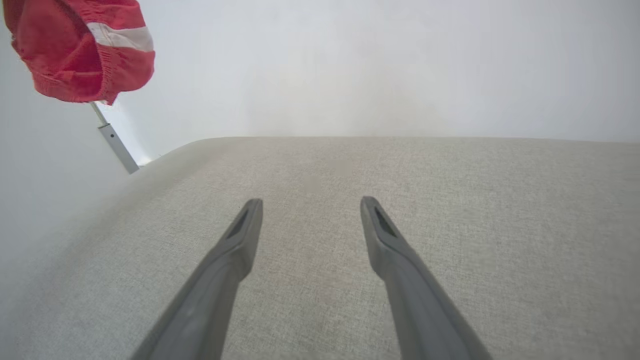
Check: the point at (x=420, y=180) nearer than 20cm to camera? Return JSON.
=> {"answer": false}
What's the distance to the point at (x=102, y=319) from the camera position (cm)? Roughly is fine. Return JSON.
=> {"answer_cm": 22}
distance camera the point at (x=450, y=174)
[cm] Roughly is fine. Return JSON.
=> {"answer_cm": 28}
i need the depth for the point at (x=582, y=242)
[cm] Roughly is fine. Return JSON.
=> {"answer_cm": 18}
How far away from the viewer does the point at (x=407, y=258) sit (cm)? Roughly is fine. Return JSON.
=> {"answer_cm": 8}
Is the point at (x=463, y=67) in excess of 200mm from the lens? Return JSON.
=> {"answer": true}
